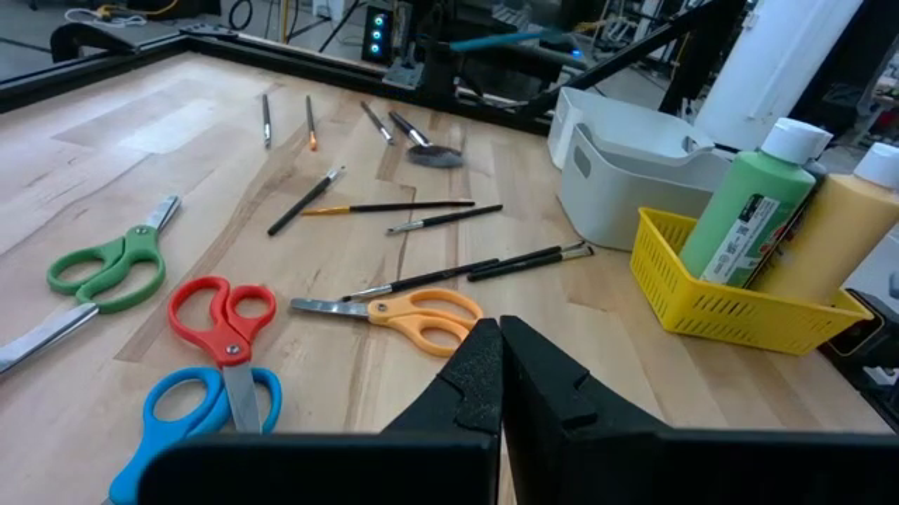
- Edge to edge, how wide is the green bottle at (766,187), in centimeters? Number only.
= 4.8
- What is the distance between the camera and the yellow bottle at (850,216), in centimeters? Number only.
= 29.8
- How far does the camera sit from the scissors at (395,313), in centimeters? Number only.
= 29.1
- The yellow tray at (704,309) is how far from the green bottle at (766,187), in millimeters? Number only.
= 94
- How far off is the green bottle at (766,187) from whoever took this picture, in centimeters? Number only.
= 29.5
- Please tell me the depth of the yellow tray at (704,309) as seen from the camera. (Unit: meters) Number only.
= 0.330
